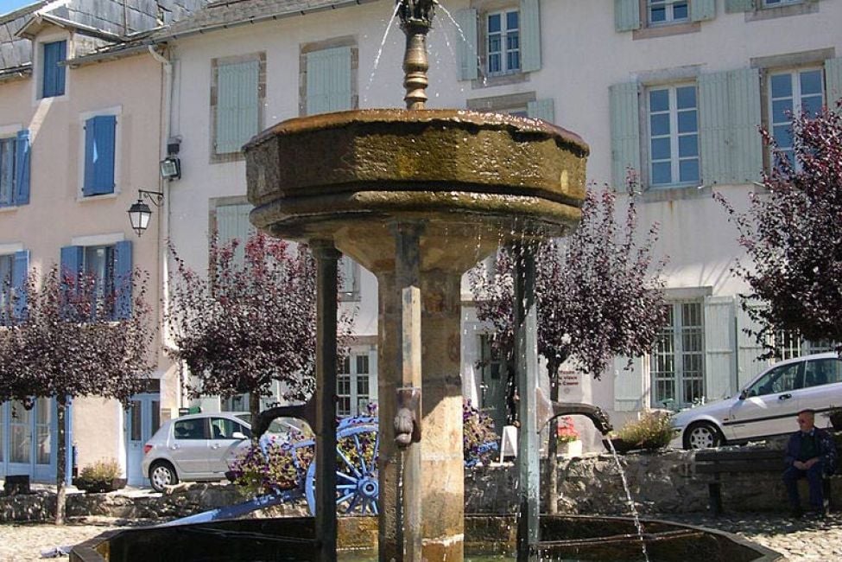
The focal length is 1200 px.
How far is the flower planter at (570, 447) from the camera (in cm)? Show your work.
Opposite edges: (557, 452), (582, 447)
Real size ≈ 35.4 cm
Size in the image = sqrt((582 - 557)^2 + (452 - 447)^2) = 25 px
Depth = focal length * real size / size in the image = 1200 * 35.4 / 25 = 1699.2 cm
